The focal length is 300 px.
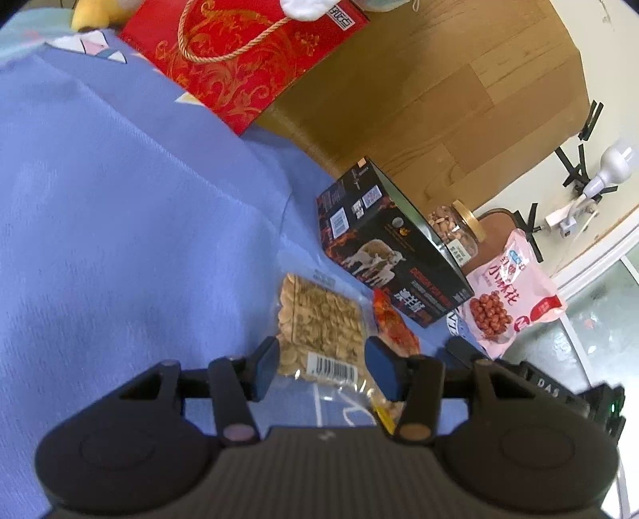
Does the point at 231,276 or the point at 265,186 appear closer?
the point at 231,276

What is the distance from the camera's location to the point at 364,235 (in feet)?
0.878

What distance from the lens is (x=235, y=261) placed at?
17.4 cm

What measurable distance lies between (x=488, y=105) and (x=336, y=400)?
0.473 meters

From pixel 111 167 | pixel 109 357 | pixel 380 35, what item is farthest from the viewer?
pixel 380 35

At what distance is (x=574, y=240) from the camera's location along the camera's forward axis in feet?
1.957

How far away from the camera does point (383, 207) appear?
0.826ft

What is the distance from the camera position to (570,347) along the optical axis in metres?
0.572

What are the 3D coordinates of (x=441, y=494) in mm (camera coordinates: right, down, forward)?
(21, 40, 40)

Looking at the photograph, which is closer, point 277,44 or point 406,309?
point 277,44

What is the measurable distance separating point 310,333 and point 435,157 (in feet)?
1.323

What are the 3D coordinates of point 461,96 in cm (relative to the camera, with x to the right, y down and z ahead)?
(20.9, -27.4, 36.5)

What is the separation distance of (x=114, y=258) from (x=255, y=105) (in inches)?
8.95

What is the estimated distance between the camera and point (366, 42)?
31.6 cm

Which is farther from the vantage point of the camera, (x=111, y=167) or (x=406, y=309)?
(x=406, y=309)

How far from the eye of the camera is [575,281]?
0.622 meters

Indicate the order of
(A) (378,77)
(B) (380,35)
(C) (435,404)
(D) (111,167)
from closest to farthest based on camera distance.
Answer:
(C) (435,404) → (D) (111,167) → (B) (380,35) → (A) (378,77)

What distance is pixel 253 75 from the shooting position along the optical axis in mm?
242

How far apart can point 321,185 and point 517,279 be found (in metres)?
0.452

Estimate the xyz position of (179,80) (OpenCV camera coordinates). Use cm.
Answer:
(-15.2, -19.9, 23.0)

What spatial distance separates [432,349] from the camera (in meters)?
0.351

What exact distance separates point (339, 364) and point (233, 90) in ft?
0.899

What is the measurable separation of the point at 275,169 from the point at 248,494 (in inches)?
11.51
